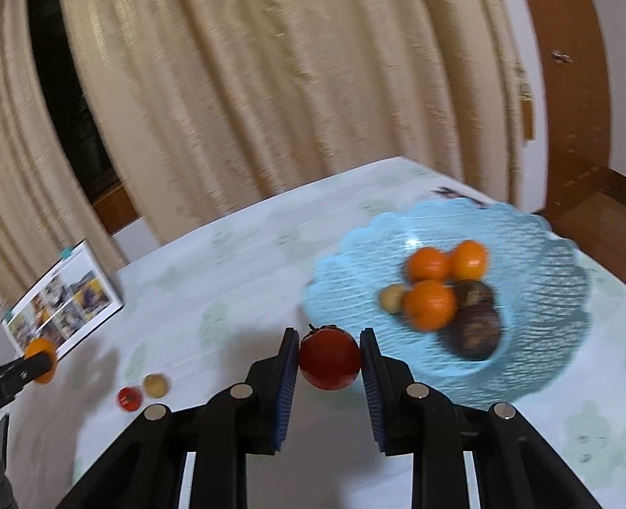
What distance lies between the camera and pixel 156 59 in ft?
1.479

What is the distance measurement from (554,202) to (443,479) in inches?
70.62

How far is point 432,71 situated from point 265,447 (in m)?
0.868

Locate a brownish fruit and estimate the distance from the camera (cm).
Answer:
[156, 384], 23.9 cm

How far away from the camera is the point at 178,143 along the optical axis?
1.988 ft

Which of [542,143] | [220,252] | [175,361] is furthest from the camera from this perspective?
[542,143]

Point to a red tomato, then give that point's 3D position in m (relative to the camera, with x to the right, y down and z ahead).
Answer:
(330, 357), at (0.007, 0.041, 0.109)

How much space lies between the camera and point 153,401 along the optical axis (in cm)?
24.2

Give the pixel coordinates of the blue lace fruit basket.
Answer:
[549,356]

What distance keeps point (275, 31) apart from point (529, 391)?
2.506 feet

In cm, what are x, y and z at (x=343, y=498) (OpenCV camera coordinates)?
(1.7, 15.3, 13.1)

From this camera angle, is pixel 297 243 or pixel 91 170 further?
pixel 91 170

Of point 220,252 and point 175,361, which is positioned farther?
point 220,252

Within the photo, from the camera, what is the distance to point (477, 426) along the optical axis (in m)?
0.060

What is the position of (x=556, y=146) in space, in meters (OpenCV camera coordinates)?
(1.232, -0.574, 1.002)

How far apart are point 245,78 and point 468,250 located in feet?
2.242

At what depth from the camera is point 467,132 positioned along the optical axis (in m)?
0.750

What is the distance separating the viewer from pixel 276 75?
625 mm

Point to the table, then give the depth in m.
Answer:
(236,295), 0.347 m

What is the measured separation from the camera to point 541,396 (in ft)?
0.432

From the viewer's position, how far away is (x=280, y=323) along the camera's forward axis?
282 millimetres
